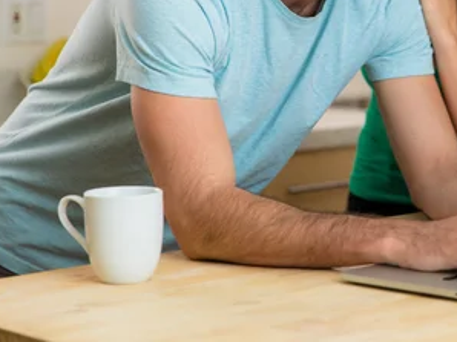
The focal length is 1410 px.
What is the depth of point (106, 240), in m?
1.508
